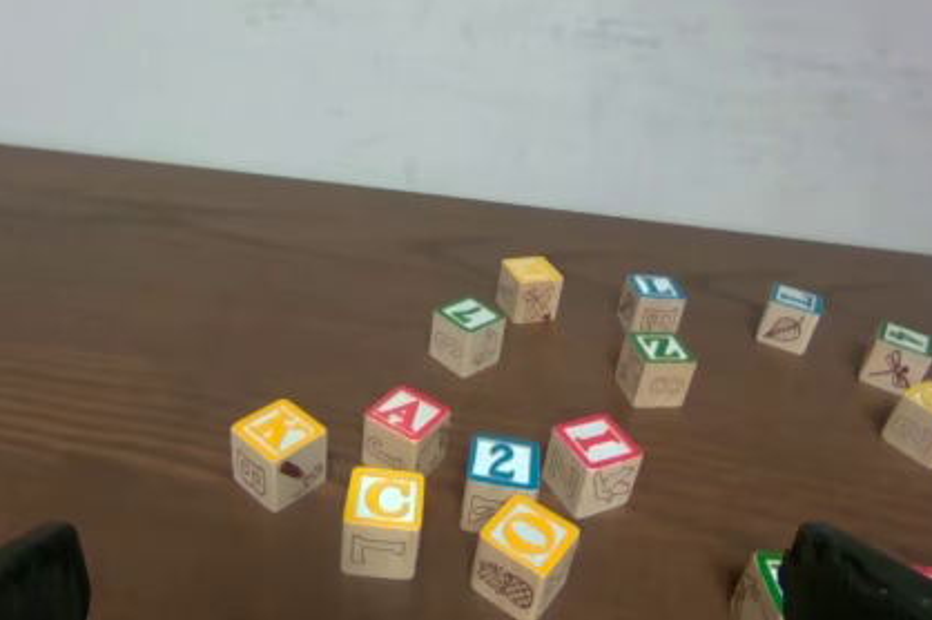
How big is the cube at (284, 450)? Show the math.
True size ≈ 4.3 cm
Edges: (237, 478), (322, 428)
Apparent size = √((322 - 237)² + (478 - 428)²) = 99 px
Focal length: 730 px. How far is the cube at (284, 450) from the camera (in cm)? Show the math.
Distance = focal length · true size / apparent size = 730 · 4.3 / 99 = 31.7 cm
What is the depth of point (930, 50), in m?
0.536
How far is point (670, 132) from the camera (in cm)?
58.2
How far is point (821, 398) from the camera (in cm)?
41.9
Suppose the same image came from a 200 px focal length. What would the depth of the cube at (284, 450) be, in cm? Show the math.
Distance = focal length · true size / apparent size = 200 · 4.3 / 99 = 8.7 cm
